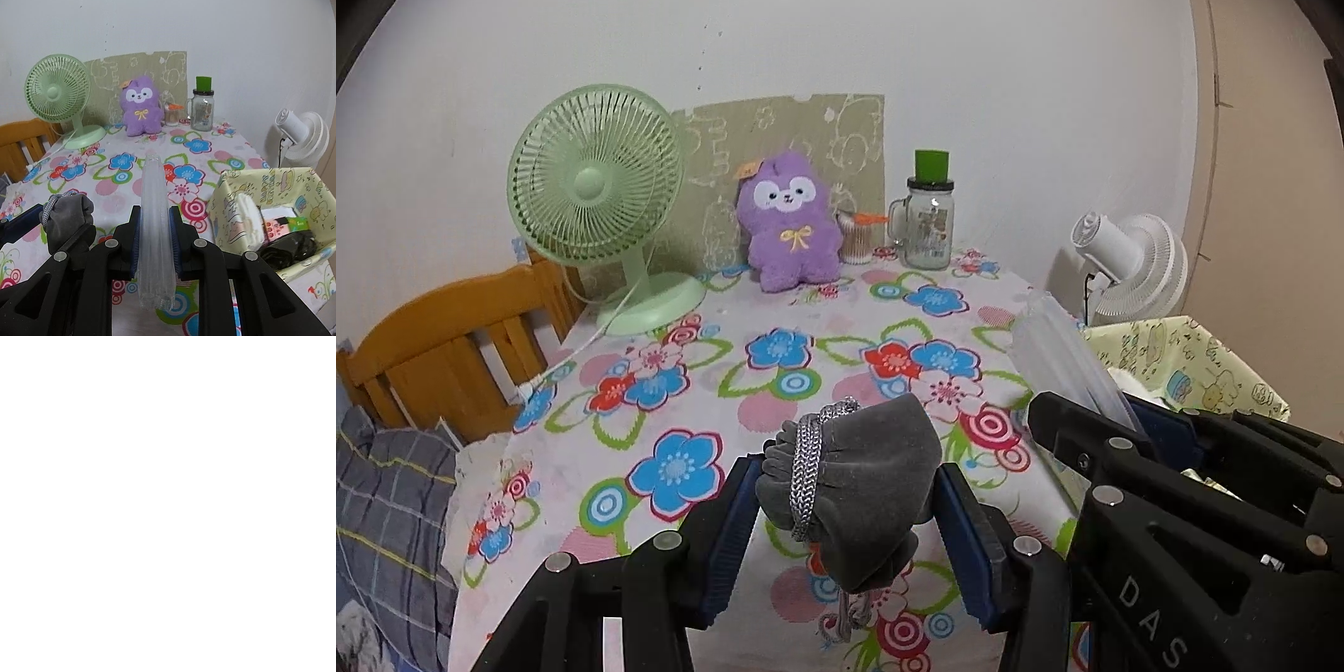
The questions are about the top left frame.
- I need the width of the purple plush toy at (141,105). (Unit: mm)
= 127
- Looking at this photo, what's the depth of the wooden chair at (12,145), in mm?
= 645
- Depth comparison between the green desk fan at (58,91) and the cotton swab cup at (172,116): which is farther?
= cotton swab cup
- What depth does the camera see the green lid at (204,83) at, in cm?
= 46.6
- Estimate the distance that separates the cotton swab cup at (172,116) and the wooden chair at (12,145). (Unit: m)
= 0.830
